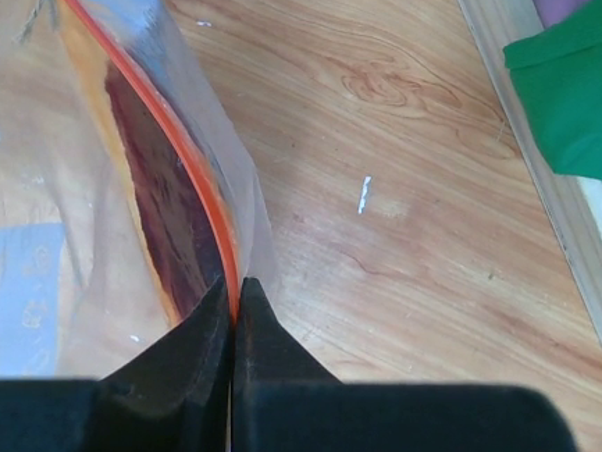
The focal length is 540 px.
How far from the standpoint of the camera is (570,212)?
0.358 m

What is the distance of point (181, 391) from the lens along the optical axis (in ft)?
0.240

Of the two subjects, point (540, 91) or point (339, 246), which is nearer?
point (540, 91)

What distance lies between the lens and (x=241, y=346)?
0.312ft

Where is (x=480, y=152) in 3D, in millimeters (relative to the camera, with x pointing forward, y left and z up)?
(380, -122, 51)

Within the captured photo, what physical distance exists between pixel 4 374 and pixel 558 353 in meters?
0.392

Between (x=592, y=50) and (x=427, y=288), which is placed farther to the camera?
(x=427, y=288)

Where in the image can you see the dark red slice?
[155, 203]

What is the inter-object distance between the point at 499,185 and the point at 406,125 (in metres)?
0.078

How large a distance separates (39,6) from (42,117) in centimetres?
7.1

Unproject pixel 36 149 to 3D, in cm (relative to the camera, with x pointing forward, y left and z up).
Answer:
(34.6, 17.6, 5.1)

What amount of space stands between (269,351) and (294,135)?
0.937ft

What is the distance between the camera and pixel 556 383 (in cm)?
40.6

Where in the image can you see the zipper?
(168, 128)

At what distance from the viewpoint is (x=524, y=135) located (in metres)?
0.369

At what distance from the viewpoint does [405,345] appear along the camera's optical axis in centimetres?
39.1

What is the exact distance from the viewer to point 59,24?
337 millimetres

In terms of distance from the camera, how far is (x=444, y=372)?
15.60 inches

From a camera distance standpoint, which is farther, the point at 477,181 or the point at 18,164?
the point at 477,181
